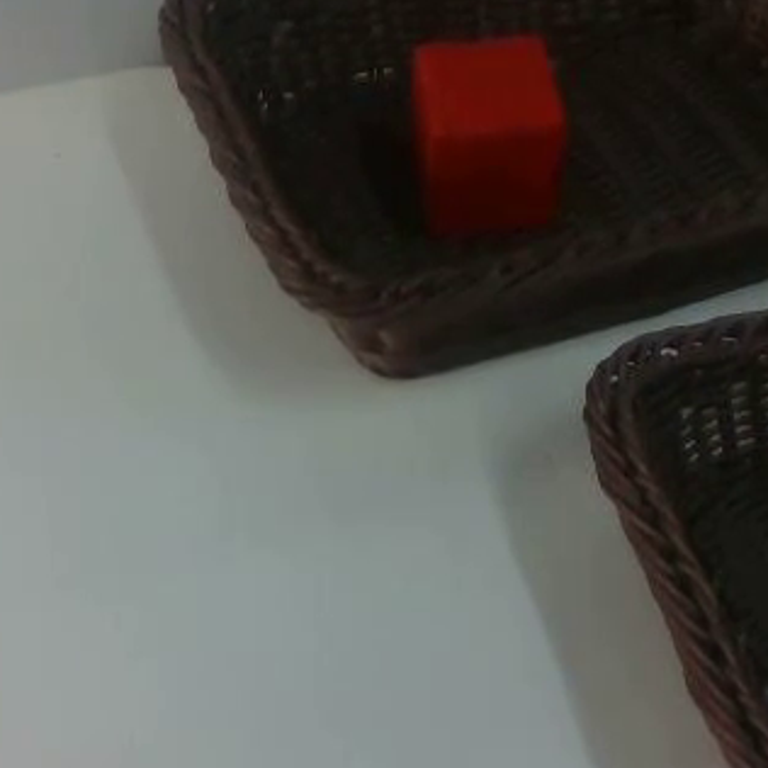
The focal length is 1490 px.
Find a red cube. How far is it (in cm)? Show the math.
Location: (484, 96)
Edges: (484, 39), (497, 230)
Apparent span = √((497 − 484)² + (230 − 39)²) = 191 px
Real span ≈ 6.9 cm
Distance = focal length × real span / apparent span = 1490 × 6.9 / 191 = 53.8 cm
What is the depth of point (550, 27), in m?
0.627
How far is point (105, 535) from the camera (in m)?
0.511
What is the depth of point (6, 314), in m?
0.566
